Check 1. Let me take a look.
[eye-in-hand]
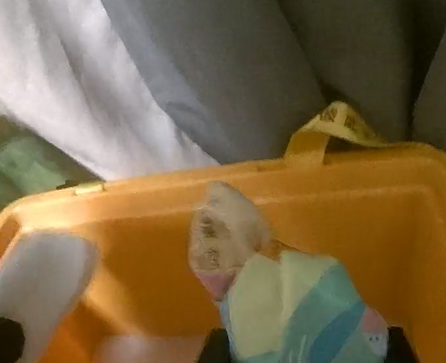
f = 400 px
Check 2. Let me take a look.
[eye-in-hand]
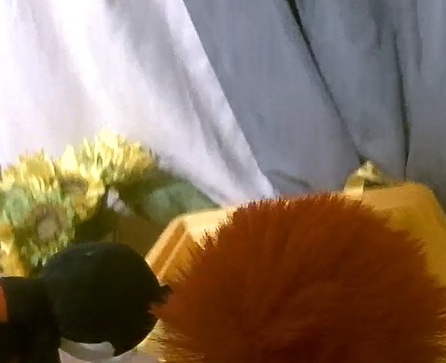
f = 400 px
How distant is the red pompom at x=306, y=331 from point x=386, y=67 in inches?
roughly 15.2 inches
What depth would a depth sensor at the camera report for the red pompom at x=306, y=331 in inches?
roughly 2.8 inches
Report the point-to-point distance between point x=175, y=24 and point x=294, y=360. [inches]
roughly 19.6 inches
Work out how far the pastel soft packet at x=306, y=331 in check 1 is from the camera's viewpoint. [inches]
roughly 3.6 inches
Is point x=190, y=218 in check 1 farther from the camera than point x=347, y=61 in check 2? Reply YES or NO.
NO
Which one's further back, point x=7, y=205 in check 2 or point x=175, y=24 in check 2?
point x=175, y=24 in check 2
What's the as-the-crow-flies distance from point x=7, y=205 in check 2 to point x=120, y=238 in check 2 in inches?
roughly 6.1 inches
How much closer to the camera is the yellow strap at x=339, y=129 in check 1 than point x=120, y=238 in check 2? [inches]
11.3 inches
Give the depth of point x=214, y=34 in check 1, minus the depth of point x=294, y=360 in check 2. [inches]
5.0 inches
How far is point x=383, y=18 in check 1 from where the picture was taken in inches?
roughly 7.3 inches
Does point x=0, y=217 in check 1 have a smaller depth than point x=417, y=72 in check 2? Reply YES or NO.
YES
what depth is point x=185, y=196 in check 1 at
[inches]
roughly 9.0 inches
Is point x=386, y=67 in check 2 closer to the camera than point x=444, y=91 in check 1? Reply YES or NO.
NO
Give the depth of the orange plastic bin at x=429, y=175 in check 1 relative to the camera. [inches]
roughly 7.4 inches
